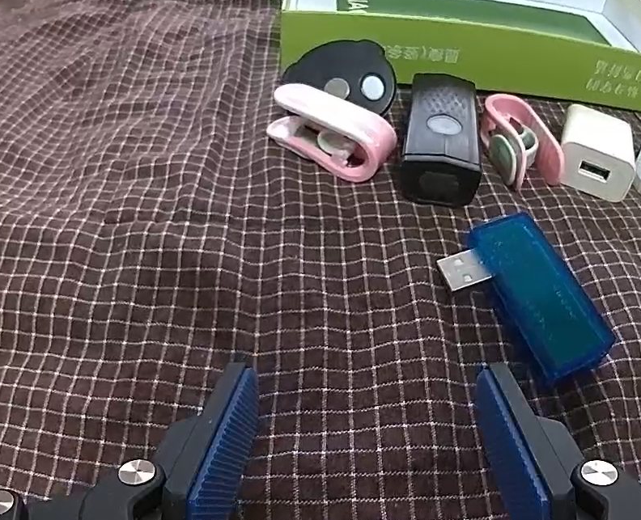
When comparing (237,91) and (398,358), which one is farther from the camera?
(237,91)

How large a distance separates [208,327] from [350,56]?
0.12 metres

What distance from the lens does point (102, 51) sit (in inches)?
10.10

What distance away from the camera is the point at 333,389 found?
0.414 feet

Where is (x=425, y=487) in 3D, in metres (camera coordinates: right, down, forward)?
(0.024, 0.054, 0.107)

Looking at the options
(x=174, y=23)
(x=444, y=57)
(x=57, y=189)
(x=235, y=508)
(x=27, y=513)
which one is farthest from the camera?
(x=174, y=23)

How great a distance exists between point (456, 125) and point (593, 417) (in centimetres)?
11.0

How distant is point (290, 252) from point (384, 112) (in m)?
0.07

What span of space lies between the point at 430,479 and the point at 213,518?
0.05 meters

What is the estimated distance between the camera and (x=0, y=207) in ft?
0.52

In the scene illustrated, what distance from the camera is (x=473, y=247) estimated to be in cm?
14.5

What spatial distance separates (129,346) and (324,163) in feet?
0.31

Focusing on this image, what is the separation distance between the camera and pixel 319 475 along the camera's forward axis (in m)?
0.11

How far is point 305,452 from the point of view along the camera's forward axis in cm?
11.5

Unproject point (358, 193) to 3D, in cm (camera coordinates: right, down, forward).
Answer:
(1.3, -2.3, 17.4)

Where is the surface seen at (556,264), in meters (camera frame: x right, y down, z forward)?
(0.069, 0.002, 0.135)

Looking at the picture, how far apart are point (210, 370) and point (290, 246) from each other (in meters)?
0.05

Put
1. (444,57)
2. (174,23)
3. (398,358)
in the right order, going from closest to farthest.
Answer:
(398,358) → (444,57) → (174,23)

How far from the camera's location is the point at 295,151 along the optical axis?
0.613ft

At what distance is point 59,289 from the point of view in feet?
0.46

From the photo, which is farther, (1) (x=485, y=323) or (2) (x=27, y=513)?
(1) (x=485, y=323)

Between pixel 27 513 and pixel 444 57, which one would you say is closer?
pixel 27 513

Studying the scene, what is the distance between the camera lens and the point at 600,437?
4.35 inches
